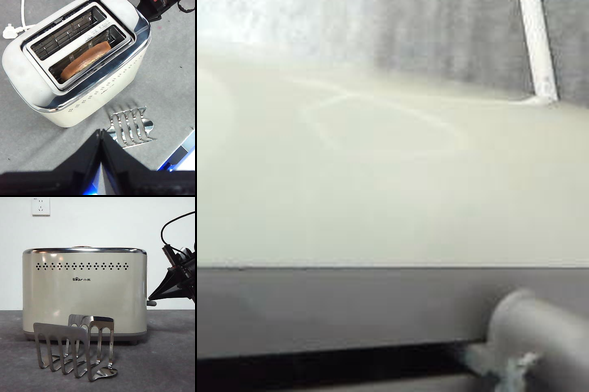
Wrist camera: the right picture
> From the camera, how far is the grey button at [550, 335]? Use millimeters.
132 millimeters
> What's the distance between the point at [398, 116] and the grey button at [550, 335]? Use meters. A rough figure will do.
0.05 meters
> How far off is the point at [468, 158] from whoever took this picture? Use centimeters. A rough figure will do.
15 centimeters
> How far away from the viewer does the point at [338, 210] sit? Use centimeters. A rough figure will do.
13 centimeters
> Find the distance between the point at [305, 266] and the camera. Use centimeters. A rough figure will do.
12 centimeters
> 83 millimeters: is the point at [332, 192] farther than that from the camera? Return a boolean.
True
